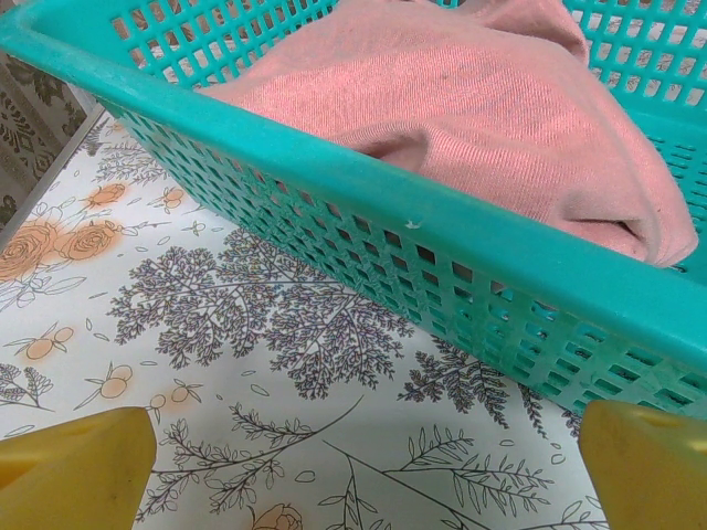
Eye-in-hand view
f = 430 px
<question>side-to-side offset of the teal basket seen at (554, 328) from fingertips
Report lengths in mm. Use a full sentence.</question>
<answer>Seen from the wrist camera, the teal basket seen at (554, 328) is offset from the fingertips by 47 millimetres right.</answer>
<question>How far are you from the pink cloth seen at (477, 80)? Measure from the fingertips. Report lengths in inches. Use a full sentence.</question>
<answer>Measured from the fingertips, the pink cloth seen at (477, 80) is 4 inches away.</answer>
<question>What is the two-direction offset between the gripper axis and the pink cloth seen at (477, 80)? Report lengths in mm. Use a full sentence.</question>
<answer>The alignment correction needed for the pink cloth seen at (477, 80) in the gripper's frame is 36 millimetres right and 66 millimetres up.</answer>
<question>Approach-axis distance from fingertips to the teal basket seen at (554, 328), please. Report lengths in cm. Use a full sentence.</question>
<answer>The axial distance from the jaws to the teal basket seen at (554, 328) is 2 centimetres.</answer>
